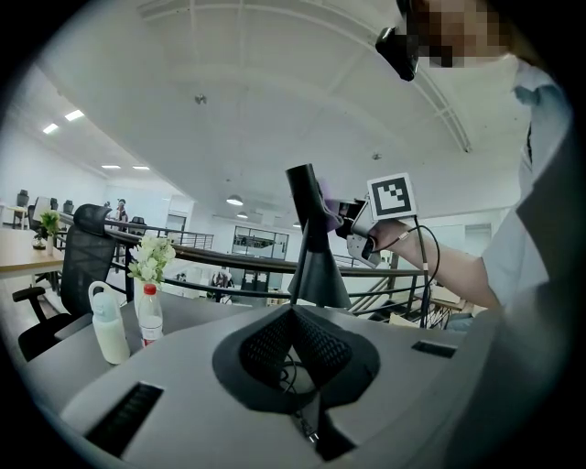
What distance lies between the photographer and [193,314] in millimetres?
486

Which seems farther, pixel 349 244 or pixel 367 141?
pixel 367 141

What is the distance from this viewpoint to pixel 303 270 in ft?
0.780

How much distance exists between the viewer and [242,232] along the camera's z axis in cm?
642.7

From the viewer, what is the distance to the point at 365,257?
23.2cm

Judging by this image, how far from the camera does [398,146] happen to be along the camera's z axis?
222.8 centimetres

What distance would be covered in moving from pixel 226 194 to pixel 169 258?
17.534 ft

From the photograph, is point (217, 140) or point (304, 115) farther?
point (217, 140)

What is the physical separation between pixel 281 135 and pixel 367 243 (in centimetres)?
327.1

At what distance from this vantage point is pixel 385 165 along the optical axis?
288.2 cm

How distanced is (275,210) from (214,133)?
4140 mm

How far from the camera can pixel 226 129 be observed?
2.359m

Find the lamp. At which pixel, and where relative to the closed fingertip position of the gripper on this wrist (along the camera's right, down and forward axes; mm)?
(315,260), offset (31, -9, 131)

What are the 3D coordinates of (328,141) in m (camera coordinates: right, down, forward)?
(0.761, -2.071, 2.645)

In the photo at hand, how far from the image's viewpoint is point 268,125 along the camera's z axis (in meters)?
2.379

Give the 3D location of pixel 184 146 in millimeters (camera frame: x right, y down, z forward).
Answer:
(-2434, -2000, 2276)

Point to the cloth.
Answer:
[329,198]

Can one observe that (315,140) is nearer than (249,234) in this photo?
Yes

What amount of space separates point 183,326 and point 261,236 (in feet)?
21.116
